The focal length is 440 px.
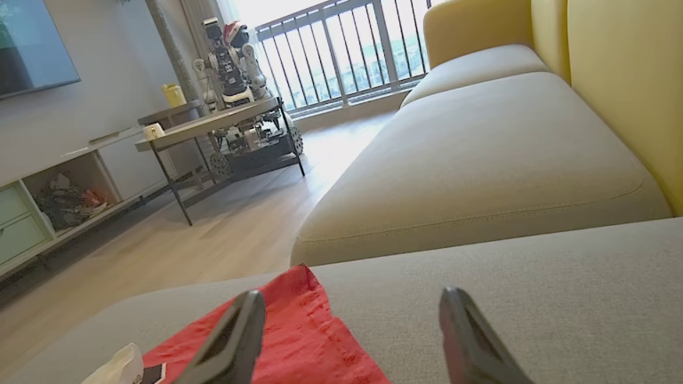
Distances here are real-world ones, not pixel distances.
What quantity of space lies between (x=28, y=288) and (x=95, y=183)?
0.726 m

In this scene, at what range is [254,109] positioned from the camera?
2381mm

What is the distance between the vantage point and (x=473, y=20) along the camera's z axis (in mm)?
2717

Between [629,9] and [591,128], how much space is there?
0.629ft

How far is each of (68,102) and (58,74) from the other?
178 mm

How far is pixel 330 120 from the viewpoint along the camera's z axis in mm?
4247

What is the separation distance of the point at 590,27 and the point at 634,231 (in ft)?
2.860

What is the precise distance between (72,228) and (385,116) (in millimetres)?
2435

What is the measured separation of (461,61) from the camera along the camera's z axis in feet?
7.786

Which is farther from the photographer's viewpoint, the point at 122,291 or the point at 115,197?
the point at 115,197

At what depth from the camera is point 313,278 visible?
0.452 meters

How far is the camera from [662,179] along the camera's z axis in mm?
609

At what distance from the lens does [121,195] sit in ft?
8.688

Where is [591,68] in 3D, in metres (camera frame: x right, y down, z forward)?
(0.589, -0.286, 1.079)

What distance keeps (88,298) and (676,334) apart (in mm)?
1986

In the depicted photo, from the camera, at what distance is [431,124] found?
3.804ft

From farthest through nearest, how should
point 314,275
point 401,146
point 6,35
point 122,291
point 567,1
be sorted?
point 6,35
point 122,291
point 567,1
point 401,146
point 314,275

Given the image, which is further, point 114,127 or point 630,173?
point 114,127

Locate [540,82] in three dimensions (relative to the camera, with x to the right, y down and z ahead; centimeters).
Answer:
(57.2, -31.1, 132.2)

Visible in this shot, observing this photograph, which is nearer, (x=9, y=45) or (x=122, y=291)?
(x=122, y=291)

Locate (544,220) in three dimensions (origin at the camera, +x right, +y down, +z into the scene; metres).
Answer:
(0.273, 0.038, 0.590)

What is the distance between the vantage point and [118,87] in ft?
10.816

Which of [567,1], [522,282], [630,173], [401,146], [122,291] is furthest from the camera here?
[122,291]
